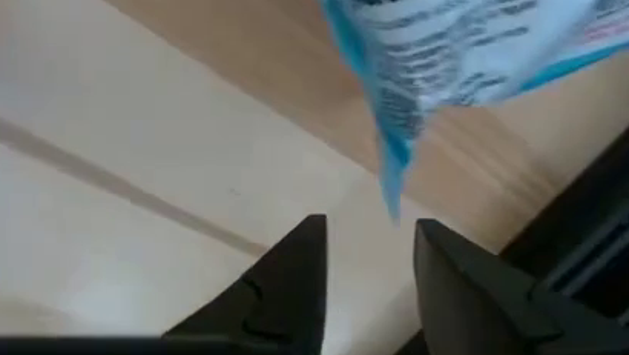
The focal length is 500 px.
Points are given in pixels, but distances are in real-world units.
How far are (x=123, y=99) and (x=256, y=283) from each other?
0.219 feet

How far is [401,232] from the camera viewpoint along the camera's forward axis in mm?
165

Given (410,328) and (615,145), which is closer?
(615,145)

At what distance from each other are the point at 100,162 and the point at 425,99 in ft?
0.270

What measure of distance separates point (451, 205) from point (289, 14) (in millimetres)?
85

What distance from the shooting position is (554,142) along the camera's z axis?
16.1cm

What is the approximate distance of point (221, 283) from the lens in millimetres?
157

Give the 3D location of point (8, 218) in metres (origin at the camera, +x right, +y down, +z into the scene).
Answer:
(-0.077, 0.010, 0.128)

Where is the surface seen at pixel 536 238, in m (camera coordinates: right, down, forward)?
(0.079, 0.022, 0.176)

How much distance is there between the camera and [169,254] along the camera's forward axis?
0.146 metres

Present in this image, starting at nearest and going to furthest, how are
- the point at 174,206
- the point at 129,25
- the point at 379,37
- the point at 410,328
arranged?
the point at 379,37
the point at 129,25
the point at 174,206
the point at 410,328

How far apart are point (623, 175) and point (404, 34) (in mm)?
121

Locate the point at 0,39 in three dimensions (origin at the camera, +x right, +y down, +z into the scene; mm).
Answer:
(-66, -29, 104)

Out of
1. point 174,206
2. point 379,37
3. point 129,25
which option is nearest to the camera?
point 379,37

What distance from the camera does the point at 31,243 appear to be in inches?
5.25

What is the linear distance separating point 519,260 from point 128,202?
13.2 cm

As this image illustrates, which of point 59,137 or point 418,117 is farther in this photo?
point 59,137

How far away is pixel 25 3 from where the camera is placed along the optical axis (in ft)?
0.333

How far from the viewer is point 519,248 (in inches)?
7.06

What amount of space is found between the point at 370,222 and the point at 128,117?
79 mm

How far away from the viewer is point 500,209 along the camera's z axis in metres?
0.172

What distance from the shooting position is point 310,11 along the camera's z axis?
0.117 meters

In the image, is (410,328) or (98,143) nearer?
(98,143)
